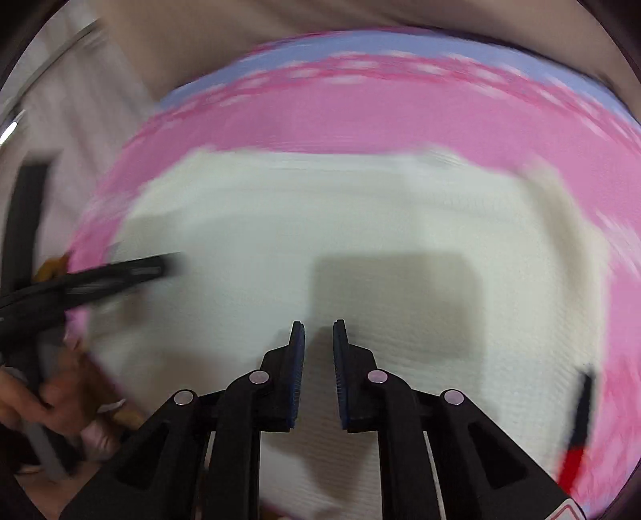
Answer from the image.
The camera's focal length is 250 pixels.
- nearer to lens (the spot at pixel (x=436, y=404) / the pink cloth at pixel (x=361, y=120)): spot at pixel (x=436, y=404)
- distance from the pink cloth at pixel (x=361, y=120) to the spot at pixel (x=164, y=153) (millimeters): 352
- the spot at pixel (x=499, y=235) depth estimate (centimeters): 14.5
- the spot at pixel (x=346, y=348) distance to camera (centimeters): 10.0
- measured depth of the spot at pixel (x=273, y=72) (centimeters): 34.8
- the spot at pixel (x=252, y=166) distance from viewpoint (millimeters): 236
